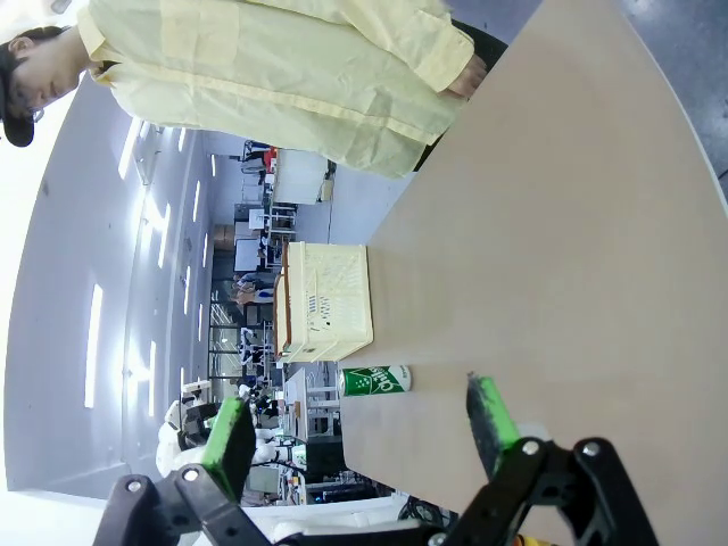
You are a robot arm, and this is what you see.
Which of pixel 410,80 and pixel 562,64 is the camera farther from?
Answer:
pixel 410,80
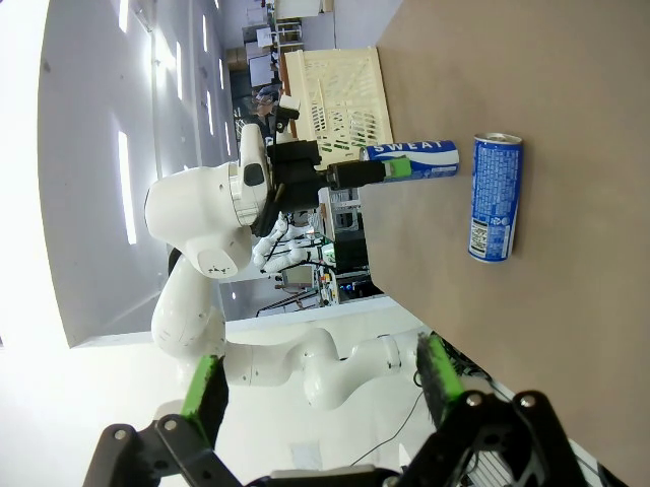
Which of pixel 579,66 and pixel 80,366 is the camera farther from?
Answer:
pixel 80,366
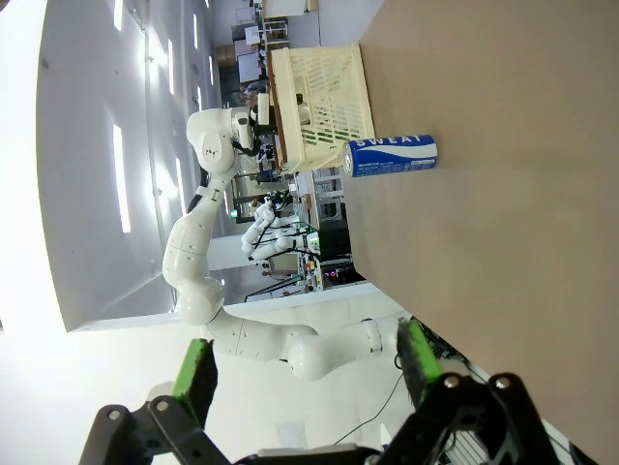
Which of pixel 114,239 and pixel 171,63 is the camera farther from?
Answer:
pixel 171,63
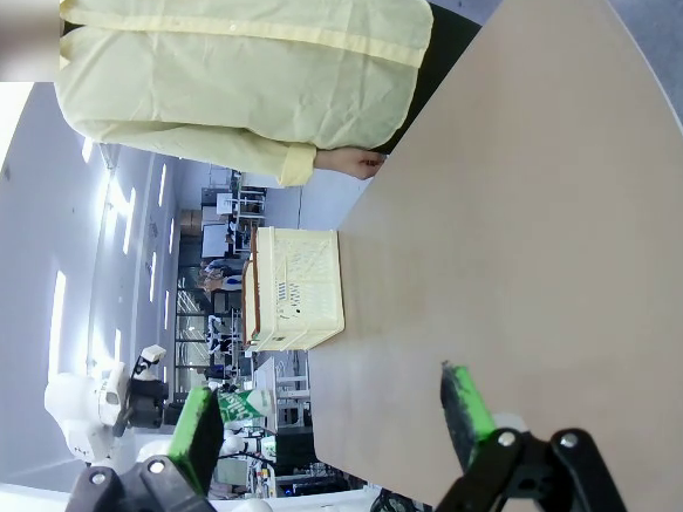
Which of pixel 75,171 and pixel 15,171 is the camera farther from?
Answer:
pixel 75,171
